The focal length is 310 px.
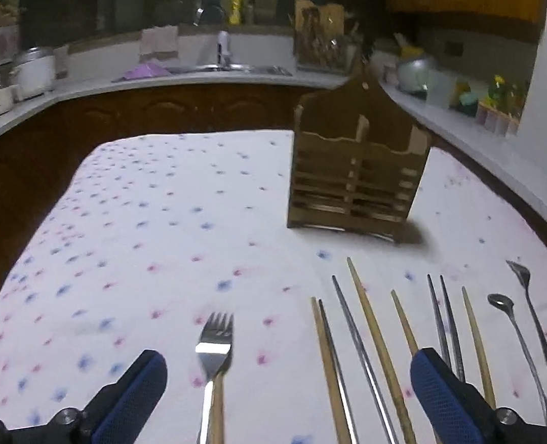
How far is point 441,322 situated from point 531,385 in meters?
0.118

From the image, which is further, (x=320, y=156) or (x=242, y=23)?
(x=242, y=23)

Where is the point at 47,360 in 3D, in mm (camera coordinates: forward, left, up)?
(190, 189, -105)

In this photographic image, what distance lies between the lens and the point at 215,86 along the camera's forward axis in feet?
3.963

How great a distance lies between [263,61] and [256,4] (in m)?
0.400

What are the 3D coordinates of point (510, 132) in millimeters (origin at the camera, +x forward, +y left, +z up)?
(831, -813, 348)

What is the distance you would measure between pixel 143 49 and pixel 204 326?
1.792m

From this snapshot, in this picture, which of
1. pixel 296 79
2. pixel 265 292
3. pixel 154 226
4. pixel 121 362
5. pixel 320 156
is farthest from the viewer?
pixel 296 79

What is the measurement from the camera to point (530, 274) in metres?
0.320

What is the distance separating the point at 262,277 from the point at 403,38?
78.15 inches

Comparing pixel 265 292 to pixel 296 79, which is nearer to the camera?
pixel 265 292

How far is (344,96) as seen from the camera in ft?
1.120

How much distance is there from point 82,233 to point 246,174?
25.5cm

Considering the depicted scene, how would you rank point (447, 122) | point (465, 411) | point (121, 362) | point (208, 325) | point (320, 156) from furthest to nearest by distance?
point (447, 122), point (320, 156), point (208, 325), point (121, 362), point (465, 411)

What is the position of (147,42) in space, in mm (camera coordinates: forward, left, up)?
(1471, 712, 1042)

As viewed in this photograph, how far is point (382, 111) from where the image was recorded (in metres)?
0.342

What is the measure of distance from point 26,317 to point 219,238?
22.5cm

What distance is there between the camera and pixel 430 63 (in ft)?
3.880

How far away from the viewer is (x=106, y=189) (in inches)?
16.79

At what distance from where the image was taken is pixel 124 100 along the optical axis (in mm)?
1177

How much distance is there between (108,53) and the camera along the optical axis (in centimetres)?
148.4

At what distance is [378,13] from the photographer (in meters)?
1.609

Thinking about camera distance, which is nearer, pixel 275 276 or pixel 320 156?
pixel 275 276
